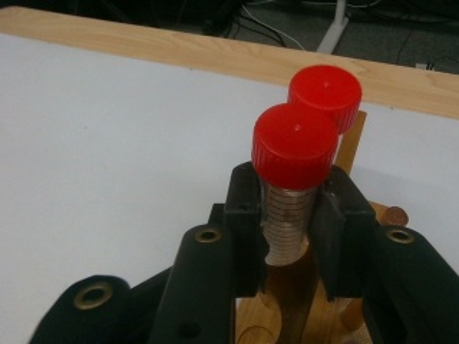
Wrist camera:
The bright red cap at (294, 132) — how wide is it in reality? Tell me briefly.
Around 2.0 centimetres, I'd say.
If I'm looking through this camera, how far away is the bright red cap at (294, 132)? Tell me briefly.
It's roughly 7.8 centimetres from the lens.
